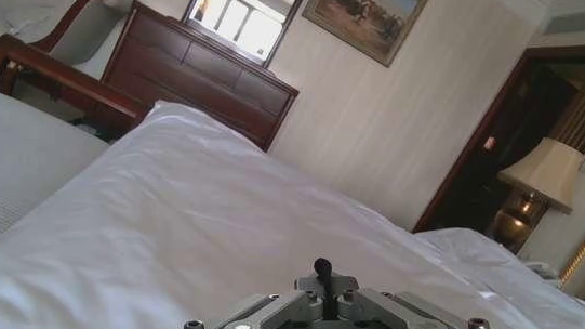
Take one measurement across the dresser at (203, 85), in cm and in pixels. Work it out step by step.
Physical size ≈ 114.0 cm
Edges: (118, 40), (279, 125)
Size in pixels = √((279 − 118)² + (125 − 40)²) = 182 px
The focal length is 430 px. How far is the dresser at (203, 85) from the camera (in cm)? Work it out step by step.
Distance = focal length × physical size / size in pixels = 430 × 114.0 / 182 = 269.3 cm
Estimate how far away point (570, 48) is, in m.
3.042
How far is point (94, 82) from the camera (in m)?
1.291
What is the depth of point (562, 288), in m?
2.259
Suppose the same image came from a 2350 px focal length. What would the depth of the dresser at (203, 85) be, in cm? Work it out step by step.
Distance = focal length × physical size / size in pixels = 2350 × 114.0 / 182 = 1472.0 cm
